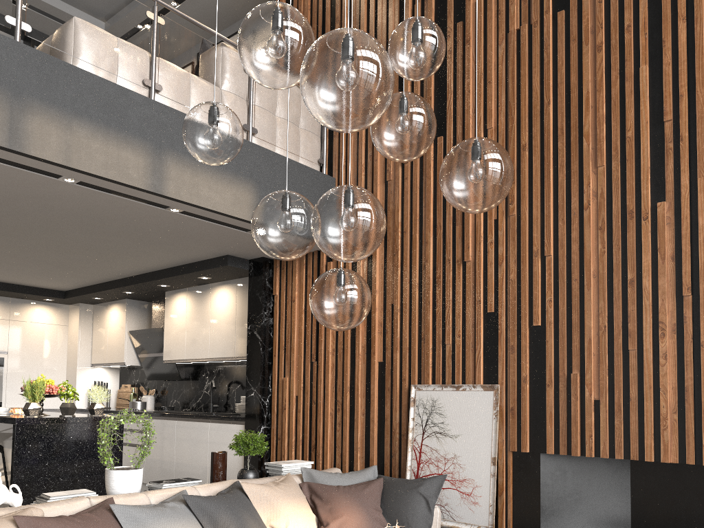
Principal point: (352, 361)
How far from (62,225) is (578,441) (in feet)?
13.4

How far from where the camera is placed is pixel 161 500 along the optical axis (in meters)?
3.35

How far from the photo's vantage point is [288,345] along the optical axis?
18.0 ft

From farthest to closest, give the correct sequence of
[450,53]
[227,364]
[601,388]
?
[227,364] → [450,53] → [601,388]

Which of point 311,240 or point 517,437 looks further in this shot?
point 517,437

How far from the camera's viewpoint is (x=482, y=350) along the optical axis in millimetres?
4244

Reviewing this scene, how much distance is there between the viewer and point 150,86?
3.95 m

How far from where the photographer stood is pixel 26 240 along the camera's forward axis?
5.15 metres

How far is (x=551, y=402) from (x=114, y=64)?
3493 mm

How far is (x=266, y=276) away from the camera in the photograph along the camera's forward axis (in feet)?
18.5

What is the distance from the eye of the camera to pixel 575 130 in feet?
12.8

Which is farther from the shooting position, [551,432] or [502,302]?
[502,302]

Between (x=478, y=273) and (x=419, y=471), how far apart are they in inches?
58.8

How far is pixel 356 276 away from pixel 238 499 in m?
1.78

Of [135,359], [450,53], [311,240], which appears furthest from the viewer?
[135,359]

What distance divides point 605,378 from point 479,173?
2.26 meters

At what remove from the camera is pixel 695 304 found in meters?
3.40

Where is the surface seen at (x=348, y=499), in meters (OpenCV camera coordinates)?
(-0.02, 0.89, 3.89)

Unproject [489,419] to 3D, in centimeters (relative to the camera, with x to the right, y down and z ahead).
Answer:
(94, 40, 412)

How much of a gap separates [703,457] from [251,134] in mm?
3750

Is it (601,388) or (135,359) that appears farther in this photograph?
(135,359)

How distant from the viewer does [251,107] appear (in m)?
4.60

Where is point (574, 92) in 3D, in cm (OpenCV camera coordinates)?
(144, -175, 390)
